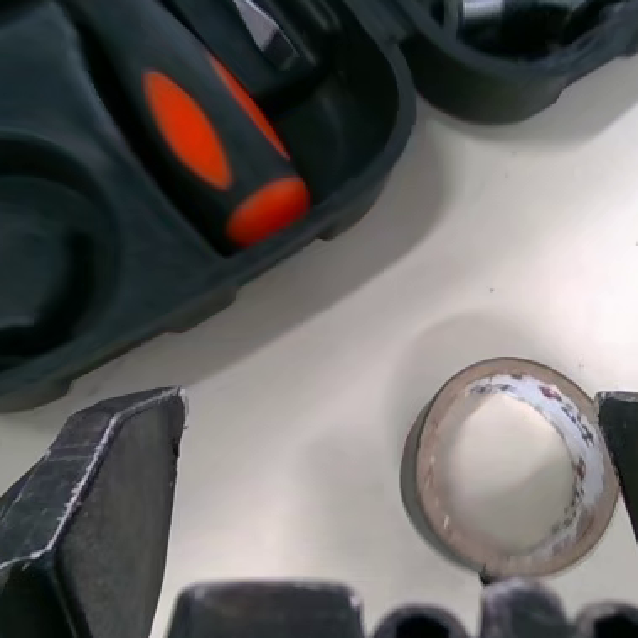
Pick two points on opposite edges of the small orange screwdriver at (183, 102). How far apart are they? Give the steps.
Real span ≈ 2.3 cm
Endpoints: (145, 125), (230, 76)
Span in pixels = √((230 − 145)² + (125 − 76)²) = 98 px
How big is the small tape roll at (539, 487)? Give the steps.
Real span ≈ 5.1 cm
Endpoints: (422, 409), (604, 531)
Span in pixels = √((604 − 422)² + (531 − 409)²) = 219 px
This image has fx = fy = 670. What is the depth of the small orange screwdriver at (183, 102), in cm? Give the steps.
Distance = focal length × real span ÷ span in pixels = 670 × 2.3 ÷ 98 = 15.7 cm
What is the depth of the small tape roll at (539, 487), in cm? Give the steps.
Distance = focal length × real span ÷ span in pixels = 670 × 5.1 ÷ 219 = 15.6 cm
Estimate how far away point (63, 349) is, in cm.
13.6
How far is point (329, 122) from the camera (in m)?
0.17
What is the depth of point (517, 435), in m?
0.16
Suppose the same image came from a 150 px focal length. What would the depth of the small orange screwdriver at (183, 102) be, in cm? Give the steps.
Distance = focal length × real span ÷ span in pixels = 150 × 2.3 ÷ 98 = 3.5 cm
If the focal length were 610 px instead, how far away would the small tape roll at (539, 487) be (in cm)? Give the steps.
Distance = focal length × real span ÷ span in pixels = 610 × 5.1 ÷ 219 = 14.2 cm
